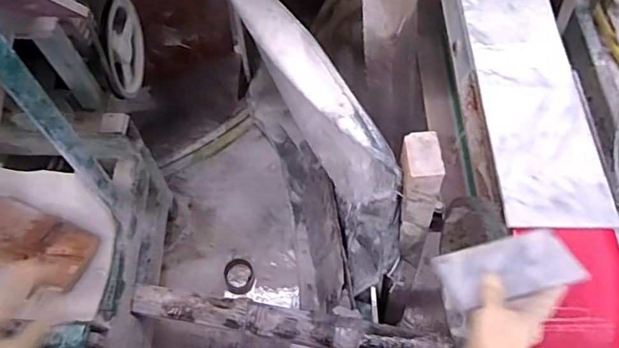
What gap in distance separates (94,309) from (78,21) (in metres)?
0.54

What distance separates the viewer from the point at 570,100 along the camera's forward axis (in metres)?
0.72

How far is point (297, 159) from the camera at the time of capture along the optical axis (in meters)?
1.47

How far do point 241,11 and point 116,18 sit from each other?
0.25 metres

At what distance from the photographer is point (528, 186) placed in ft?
2.21

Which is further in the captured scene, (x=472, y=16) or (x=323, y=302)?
(x=323, y=302)

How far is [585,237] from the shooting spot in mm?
656

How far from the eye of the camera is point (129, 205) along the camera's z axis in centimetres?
101.6

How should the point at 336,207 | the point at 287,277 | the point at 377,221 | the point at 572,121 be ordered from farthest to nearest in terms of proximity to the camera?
1. the point at 287,277
2. the point at 336,207
3. the point at 377,221
4. the point at 572,121

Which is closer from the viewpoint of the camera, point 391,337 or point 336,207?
point 391,337

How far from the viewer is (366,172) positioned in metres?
0.92

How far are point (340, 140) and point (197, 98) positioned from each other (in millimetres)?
862

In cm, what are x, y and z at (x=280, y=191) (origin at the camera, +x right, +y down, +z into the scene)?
(-8.7, 5.4, 145.6)

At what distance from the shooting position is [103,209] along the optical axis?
93.8cm

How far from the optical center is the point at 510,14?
2.637ft

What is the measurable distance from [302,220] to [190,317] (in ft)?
1.61

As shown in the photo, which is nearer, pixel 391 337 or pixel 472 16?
pixel 472 16

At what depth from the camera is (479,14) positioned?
0.80 meters

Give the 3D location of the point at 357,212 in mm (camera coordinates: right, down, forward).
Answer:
(96, 76, 963)

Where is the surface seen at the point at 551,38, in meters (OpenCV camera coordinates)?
(0.390, -0.219, 0.788)

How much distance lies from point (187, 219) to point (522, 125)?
97.7 centimetres

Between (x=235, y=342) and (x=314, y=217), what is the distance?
1.279ft

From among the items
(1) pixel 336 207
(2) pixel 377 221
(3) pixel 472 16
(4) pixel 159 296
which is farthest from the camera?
(1) pixel 336 207
